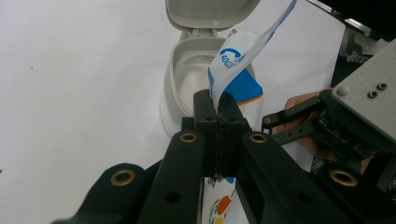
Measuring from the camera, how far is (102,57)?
0.849ft

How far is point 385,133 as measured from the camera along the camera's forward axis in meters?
0.120

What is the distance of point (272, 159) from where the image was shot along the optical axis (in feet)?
0.215

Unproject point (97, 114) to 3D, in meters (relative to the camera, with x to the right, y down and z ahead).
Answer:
(-0.118, 0.003, 0.237)

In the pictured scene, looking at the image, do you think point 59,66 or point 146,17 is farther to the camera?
point 146,17

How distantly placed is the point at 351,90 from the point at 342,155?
0.073 metres

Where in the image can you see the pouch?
(238,70)

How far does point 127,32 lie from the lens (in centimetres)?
27.7

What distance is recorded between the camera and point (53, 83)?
9.27 inches

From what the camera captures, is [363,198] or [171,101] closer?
[363,198]

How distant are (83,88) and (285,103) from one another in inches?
10.94

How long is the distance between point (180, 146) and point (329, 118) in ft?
0.491

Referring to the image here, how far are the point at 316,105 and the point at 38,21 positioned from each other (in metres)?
0.334

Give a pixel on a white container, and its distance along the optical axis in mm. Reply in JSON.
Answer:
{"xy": [187, 70], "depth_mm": 204}

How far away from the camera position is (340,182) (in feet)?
0.190

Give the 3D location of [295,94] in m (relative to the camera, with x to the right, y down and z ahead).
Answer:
(0.153, -0.027, 0.317)

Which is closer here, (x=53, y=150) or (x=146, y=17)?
(x=53, y=150)

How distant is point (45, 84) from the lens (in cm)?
23.3

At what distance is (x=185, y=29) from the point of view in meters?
0.180
